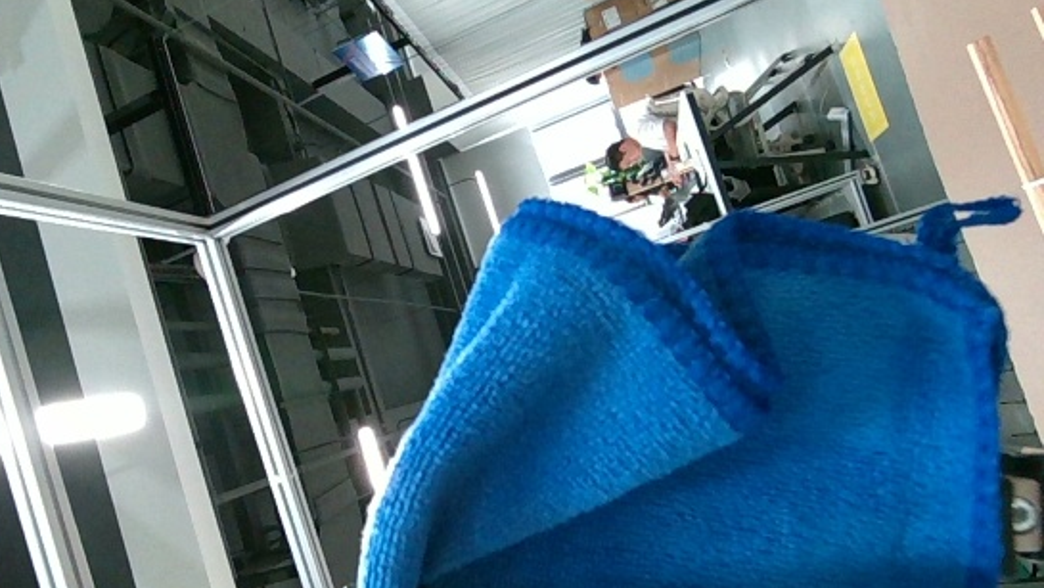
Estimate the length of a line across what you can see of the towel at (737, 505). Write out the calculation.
Real size ≈ 13.7 cm
Edges: (382, 496), (997, 512)
Size in pixels = √((997 - 382)² + (512 - 496)²) = 615 px
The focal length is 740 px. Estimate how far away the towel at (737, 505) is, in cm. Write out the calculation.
Distance = focal length · real size / size in pixels = 740 · 13.7 / 615 = 16.5 cm
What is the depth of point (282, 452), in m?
1.29
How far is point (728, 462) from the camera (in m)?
0.17
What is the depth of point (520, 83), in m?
1.17
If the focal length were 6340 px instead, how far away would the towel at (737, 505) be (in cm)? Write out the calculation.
Distance = focal length · real size / size in pixels = 6340 · 13.7 / 615 = 141.2 cm
